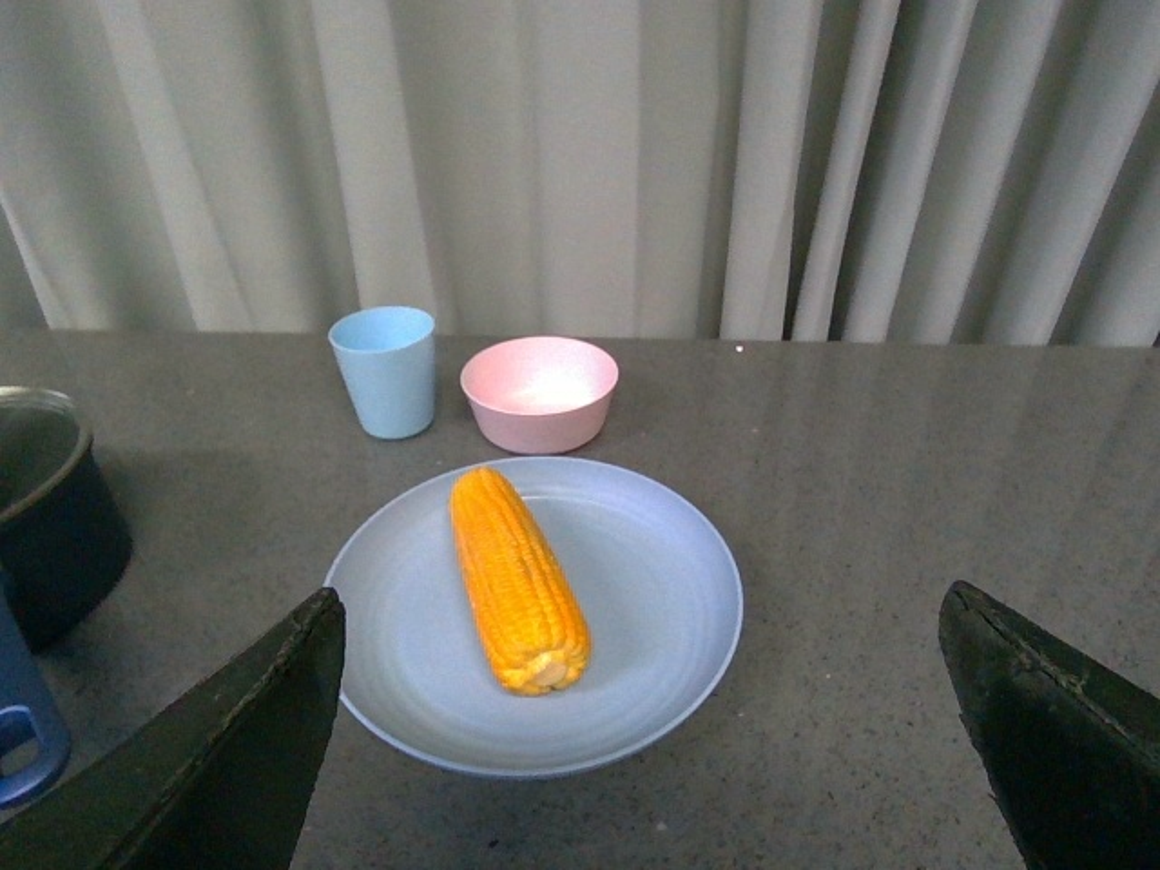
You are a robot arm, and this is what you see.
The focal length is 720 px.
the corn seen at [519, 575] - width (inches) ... 2
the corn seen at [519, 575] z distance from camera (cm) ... 37
